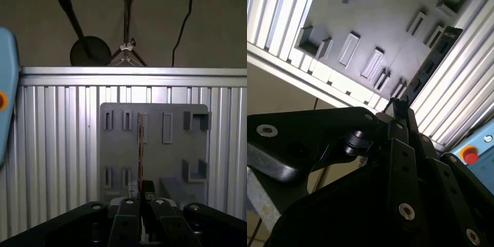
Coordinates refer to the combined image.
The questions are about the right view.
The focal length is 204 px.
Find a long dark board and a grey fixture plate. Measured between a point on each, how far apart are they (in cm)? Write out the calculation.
Long dark board: pixel (432, 59), depth ~ 15.0 cm
Grey fixture plate: pixel (363, 30), depth ~ 33.5 cm
Gap across the image ~ 13.2 cm
Depth gap = 33.5 - 15.0 = 18.5 cm
Straight-line distance = sqrt(gap across the image**2 + depth gap**2) = sqrt(13.2**2 + 18.5**2) = 22.7 cm
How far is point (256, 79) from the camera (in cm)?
38.5
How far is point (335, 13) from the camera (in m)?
0.32
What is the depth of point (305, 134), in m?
0.08
